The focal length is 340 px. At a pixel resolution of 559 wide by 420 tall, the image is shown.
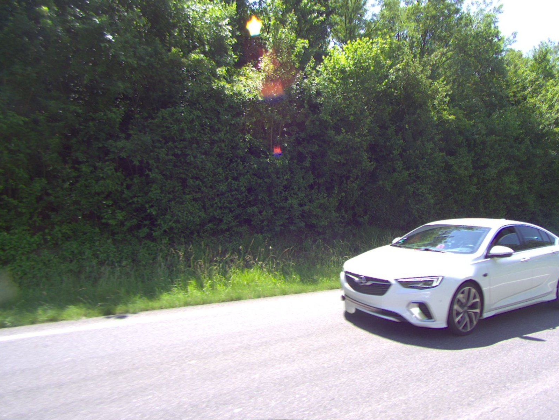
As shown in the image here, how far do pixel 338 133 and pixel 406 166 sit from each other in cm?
400

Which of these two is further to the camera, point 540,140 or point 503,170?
point 540,140

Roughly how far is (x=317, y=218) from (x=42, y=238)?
8.33m

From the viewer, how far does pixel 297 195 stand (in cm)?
1214

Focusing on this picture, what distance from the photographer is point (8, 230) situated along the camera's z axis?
27.3ft

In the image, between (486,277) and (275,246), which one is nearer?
(486,277)

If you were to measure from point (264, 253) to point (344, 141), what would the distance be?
5.67 meters

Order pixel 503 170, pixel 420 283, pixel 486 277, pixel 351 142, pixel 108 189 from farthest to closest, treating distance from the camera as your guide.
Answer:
pixel 503 170 > pixel 351 142 > pixel 108 189 > pixel 420 283 > pixel 486 277

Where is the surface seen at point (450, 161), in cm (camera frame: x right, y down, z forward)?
(807, -217, 1617)

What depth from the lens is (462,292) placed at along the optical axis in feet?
16.2

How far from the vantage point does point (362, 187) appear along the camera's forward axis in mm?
14062

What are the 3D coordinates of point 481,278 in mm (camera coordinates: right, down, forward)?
(2893, 943, 4875)

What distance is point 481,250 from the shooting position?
5.38 m

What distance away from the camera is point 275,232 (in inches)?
482

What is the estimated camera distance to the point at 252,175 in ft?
36.7

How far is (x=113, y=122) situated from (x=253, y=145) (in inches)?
221

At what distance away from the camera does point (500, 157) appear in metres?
18.2

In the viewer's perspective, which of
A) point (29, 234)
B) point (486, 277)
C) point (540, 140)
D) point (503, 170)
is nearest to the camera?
point (486, 277)

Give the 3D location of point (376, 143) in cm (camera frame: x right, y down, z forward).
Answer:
(395, -260, 1405)

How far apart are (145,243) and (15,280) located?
2.87m

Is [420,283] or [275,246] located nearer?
[420,283]

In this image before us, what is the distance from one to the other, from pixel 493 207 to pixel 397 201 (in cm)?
795

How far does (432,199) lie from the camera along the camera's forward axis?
15.9 metres
